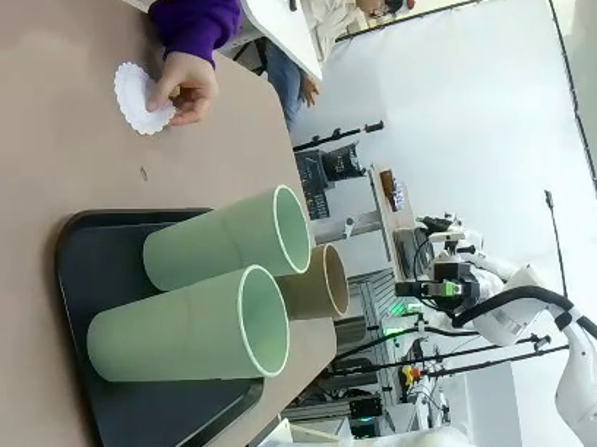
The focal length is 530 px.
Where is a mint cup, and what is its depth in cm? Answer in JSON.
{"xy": [218, 327], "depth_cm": 37.4}
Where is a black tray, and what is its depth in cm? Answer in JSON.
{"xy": [149, 427], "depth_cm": 48.9}
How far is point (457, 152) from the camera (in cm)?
316.4
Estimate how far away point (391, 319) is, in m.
2.459
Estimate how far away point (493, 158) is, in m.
3.089
